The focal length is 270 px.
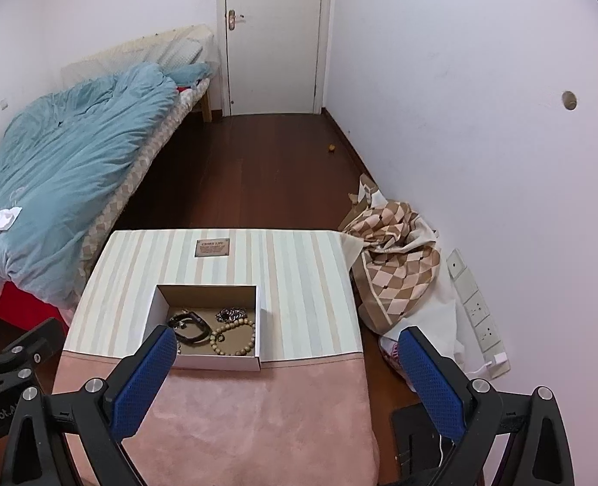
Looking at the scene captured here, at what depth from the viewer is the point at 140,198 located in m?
1.366

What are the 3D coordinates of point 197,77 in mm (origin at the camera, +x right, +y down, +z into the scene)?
(-704, -1193, 1543)

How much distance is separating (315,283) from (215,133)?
1916mm

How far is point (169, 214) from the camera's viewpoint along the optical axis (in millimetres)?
1283

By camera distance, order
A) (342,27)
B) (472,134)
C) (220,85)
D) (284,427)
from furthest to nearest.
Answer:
(220,85) → (342,27) → (472,134) → (284,427)

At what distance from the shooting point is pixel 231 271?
1.679 feet

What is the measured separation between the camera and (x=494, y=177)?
58.7cm

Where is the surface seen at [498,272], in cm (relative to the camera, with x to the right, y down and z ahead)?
(56.2, 7.6, 59.4)

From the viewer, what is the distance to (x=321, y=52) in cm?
189.4

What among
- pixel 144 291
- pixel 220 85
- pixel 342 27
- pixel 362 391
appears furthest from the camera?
pixel 220 85

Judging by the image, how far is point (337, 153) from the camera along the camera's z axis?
1.813m

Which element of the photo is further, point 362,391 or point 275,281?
point 275,281

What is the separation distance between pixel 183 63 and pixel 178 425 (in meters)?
2.276

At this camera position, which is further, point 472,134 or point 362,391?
point 472,134

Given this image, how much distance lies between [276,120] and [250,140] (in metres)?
0.453

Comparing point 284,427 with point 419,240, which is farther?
point 419,240

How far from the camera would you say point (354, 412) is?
342 millimetres

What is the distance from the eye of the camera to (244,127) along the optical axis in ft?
6.801

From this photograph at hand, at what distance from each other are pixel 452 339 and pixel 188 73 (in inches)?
83.12

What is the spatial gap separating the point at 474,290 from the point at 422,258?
0.208 metres

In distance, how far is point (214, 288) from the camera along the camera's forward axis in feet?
1.340

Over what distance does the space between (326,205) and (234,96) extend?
5.028ft

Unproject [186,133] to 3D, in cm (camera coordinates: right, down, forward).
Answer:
(-94.0, -92.9, 198.0)
